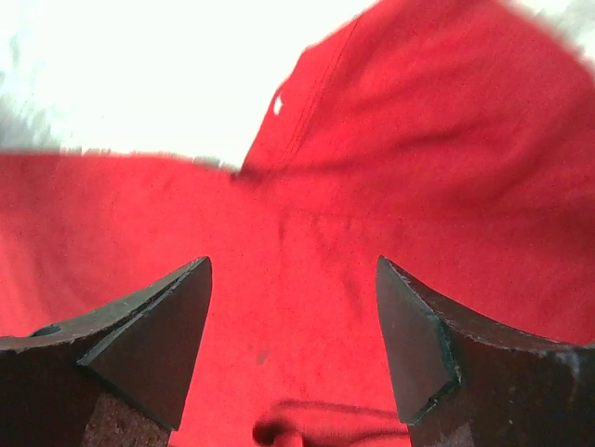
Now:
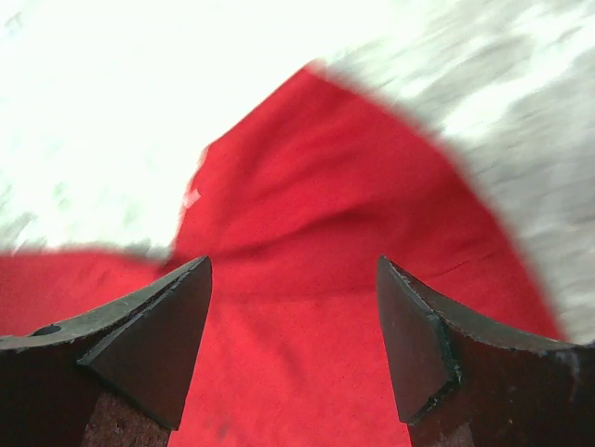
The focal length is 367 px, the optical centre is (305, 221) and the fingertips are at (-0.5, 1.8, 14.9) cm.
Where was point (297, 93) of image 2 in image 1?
out of view
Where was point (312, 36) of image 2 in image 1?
out of view
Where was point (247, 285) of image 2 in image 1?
[323, 202]
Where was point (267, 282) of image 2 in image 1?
[348, 199]
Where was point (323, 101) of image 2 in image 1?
[451, 1]
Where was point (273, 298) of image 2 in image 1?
[350, 218]
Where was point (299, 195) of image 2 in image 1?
[401, 108]
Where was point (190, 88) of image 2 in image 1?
out of view
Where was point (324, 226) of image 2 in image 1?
[425, 144]
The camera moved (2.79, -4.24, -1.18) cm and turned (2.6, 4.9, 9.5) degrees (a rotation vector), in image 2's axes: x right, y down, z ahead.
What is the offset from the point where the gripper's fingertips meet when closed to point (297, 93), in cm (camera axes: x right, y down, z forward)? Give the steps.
Match in image 1: out of view, so can't triangulate
Depth by eye ≈ 19.8 cm
Right of the camera = (x - centre x) · depth / focal length = (297 - 305) · 19.8 / 367 = -0.4 cm
Down from the camera = (y - centre y) · depth / focal length = (93 - 221) · 19.8 / 367 = -6.9 cm
From the fingertips = (right, down, depth) - fingertips = (-0.4, -6.9, 19.8) - (-0.5, 1.8, 14.9) = (0.1, -8.7, 4.9) cm
Would closing now pinch that exact spot? no
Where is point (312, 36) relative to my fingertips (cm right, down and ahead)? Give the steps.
Match in image 1: out of view, so can't triangulate
Depth by eye ≈ 19.4 cm
Right of the camera = (x - centre x) · depth / focal length = (312 - 305) · 19.4 / 367 = 0.4 cm
Down from the camera = (y - centre y) · depth / focal length = (36 - 221) · 19.4 / 367 = -9.8 cm
From the fingertips = (right, down, depth) - fingertips = (0.4, -9.8, 19.4) - (-0.5, 1.8, 14.9) = (0.9, -11.6, 4.5) cm
Would closing now pinch that exact spot? no
